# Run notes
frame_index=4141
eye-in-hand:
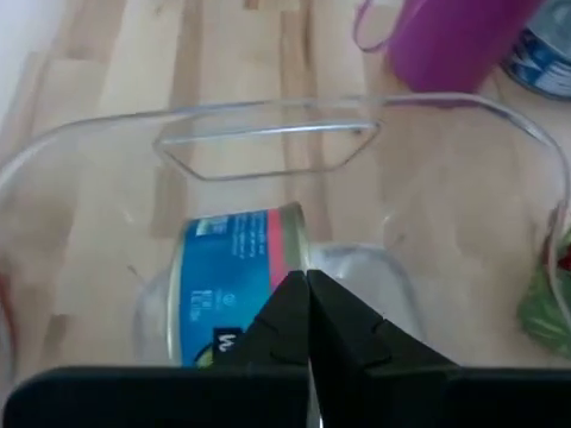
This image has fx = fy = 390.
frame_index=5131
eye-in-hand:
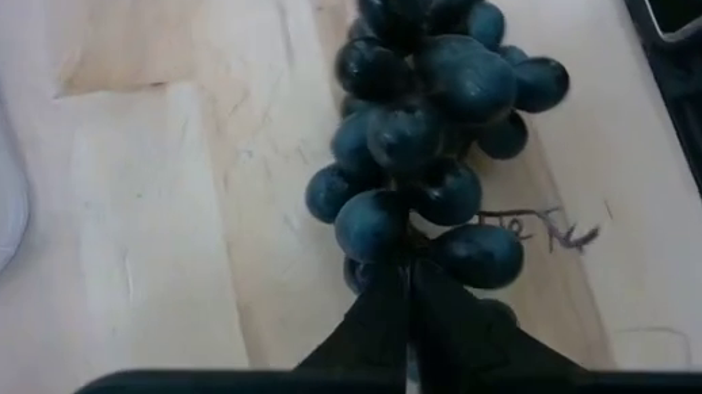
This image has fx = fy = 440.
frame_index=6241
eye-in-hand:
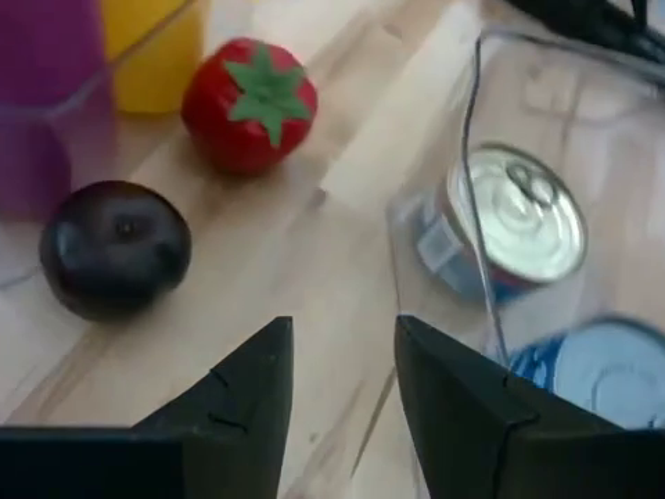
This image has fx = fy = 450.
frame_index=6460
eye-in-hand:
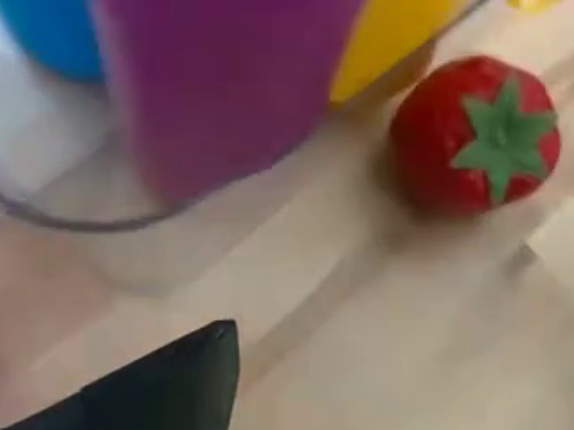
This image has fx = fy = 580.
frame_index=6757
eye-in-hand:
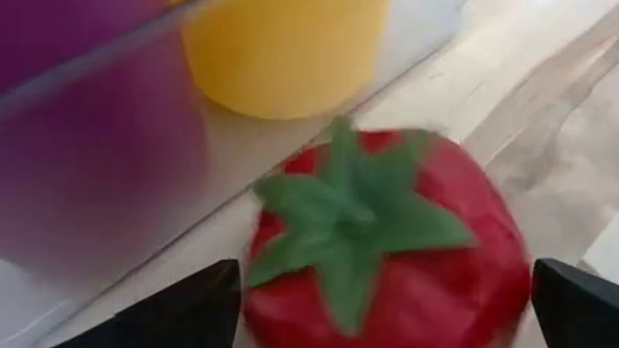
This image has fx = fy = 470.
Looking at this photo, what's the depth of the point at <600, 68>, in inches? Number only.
7.5

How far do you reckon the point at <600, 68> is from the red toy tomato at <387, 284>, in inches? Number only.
6.7

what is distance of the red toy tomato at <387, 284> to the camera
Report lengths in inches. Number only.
3.2

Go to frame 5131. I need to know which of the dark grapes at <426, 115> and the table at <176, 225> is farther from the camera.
table

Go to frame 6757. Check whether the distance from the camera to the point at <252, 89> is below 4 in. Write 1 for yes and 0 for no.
0

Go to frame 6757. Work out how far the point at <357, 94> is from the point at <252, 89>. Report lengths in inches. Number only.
1.7

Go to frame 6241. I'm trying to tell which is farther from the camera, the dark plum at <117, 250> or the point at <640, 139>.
point at <640, 139>

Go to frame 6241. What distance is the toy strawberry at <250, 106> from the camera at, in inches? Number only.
8.1

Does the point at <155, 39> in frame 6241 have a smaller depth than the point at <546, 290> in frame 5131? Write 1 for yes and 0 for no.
0

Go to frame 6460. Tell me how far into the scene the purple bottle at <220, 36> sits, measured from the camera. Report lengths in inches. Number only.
5.3

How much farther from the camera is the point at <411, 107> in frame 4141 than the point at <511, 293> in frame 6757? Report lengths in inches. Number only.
7.0

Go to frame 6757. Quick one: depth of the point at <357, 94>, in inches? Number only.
6.9

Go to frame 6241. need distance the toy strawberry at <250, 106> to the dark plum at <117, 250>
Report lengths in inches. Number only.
3.6

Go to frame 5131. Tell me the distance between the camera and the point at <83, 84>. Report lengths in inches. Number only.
5.9

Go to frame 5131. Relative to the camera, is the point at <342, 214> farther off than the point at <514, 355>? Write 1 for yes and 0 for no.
1

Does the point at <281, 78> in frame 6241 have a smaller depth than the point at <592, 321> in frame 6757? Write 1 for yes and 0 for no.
0

